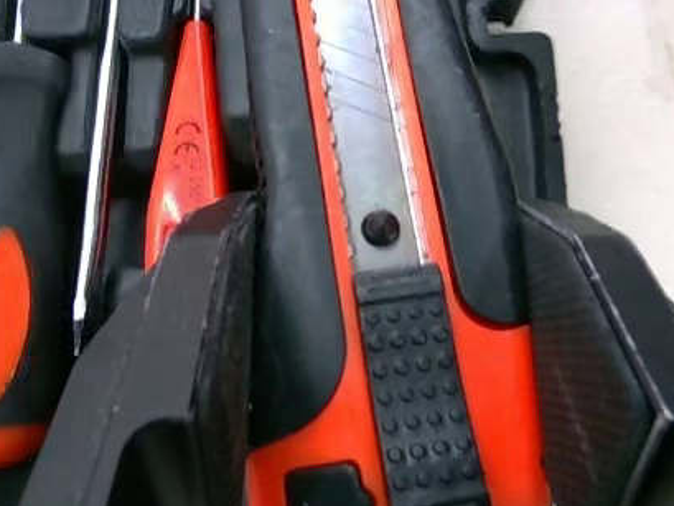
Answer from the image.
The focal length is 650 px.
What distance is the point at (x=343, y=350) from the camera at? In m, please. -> ~0.084 meters
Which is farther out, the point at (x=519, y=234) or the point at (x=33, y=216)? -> The point at (x=33, y=216)
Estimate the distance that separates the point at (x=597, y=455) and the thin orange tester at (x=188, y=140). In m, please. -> ~0.111 meters
